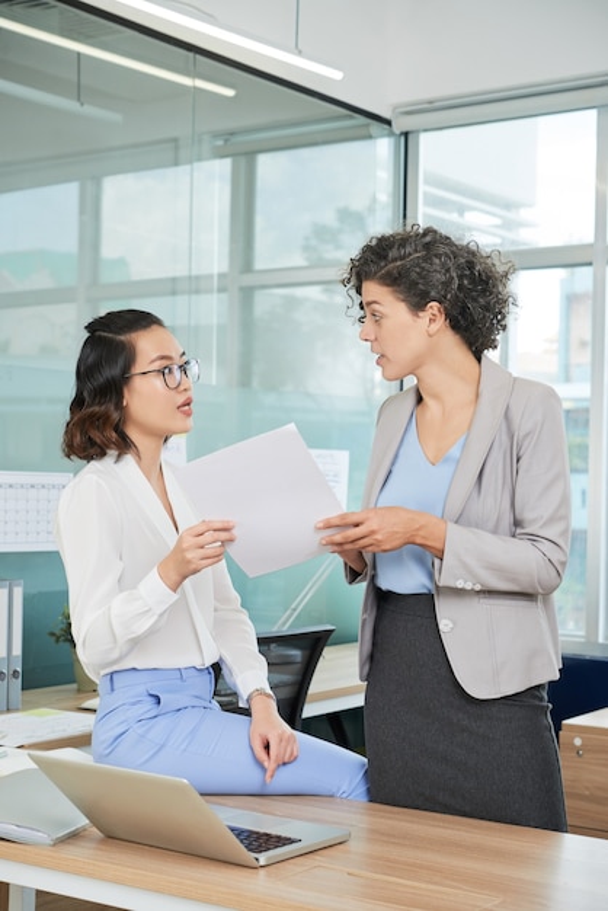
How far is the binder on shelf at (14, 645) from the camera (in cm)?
381.4
